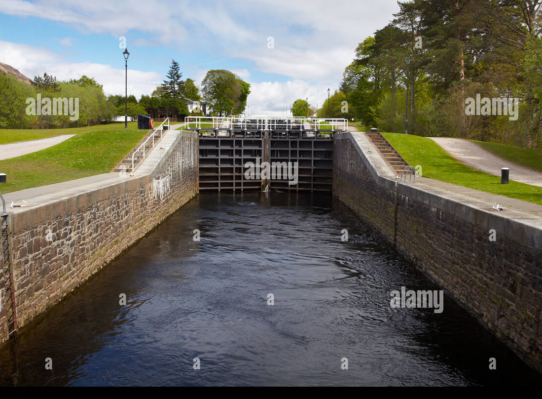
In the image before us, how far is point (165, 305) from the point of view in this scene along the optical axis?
9.85m

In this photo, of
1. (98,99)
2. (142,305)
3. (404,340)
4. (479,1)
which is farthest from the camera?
(98,99)

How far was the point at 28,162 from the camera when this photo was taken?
19.1m

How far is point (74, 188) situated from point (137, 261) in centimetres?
275

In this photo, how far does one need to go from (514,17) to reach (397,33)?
57.7 ft

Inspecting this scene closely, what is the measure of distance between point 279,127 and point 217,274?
23060 millimetres

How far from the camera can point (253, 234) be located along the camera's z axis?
663 inches

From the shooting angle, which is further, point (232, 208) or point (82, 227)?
point (232, 208)

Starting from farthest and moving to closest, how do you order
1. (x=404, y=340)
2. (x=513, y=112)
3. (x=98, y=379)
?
1. (x=513, y=112)
2. (x=404, y=340)
3. (x=98, y=379)

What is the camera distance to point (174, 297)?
1035 cm

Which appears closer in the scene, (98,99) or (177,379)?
(177,379)

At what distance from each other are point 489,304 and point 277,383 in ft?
13.9

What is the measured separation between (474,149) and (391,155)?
6247 mm

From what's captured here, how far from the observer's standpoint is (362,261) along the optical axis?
43.9 ft

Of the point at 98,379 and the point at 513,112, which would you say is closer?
the point at 98,379

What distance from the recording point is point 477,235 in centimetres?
892

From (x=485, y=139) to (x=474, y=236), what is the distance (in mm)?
30209

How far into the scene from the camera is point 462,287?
9.59 metres

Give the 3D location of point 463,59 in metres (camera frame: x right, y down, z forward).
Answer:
(16.02, -11.66, 37.71)

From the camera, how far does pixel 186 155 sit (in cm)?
2529

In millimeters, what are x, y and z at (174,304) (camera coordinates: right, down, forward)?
(-2094, 2280, 9894)

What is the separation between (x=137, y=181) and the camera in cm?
1533
